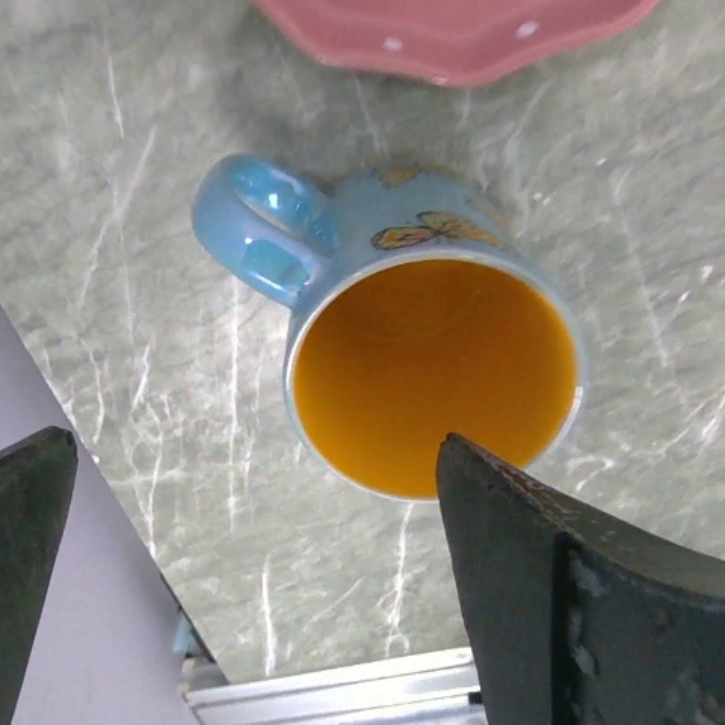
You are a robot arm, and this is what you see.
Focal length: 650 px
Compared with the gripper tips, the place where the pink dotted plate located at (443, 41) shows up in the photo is higher.
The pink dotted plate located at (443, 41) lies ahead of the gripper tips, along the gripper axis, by 14 centimetres.
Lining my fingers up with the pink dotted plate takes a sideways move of 6 centimetres right.
